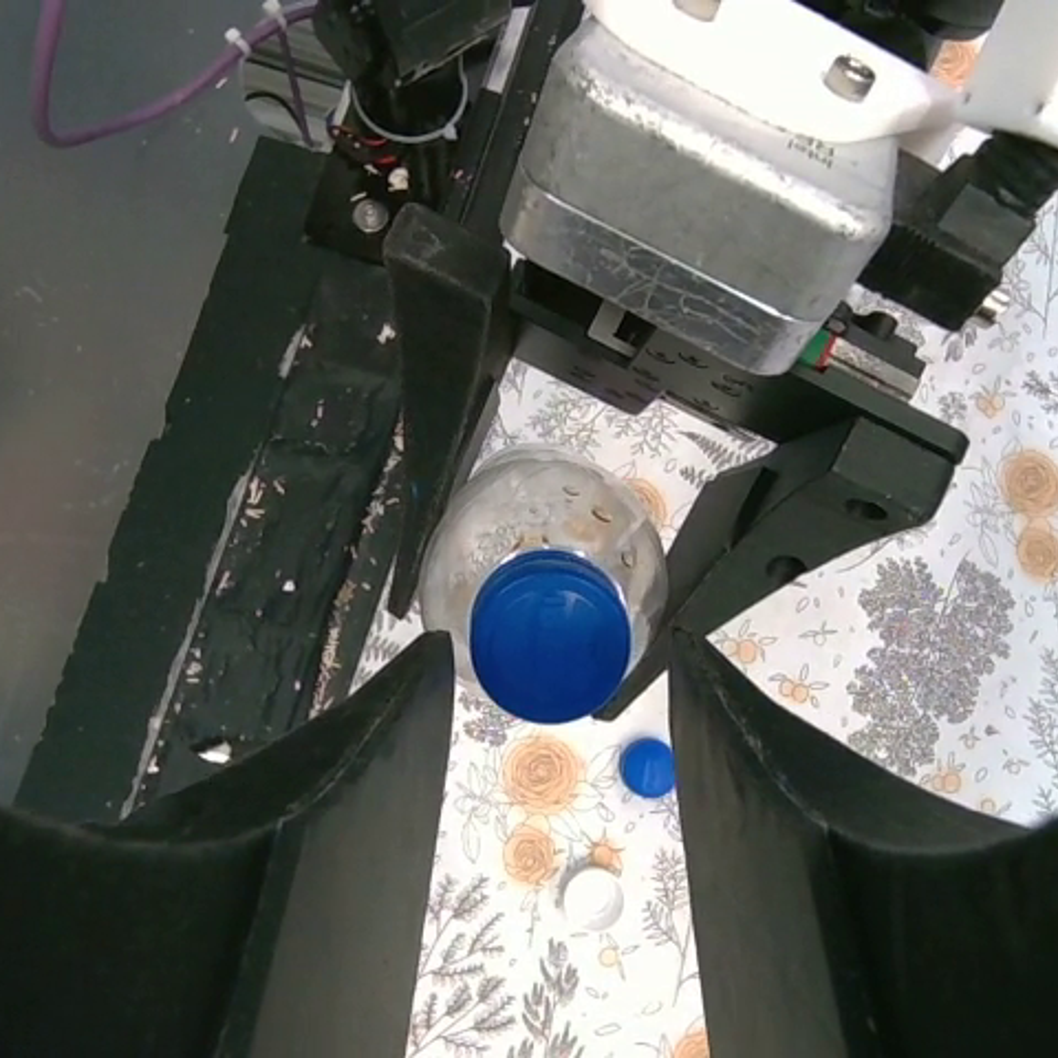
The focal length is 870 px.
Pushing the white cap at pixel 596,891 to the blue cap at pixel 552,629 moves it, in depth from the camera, closer
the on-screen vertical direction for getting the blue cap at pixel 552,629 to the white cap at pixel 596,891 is down
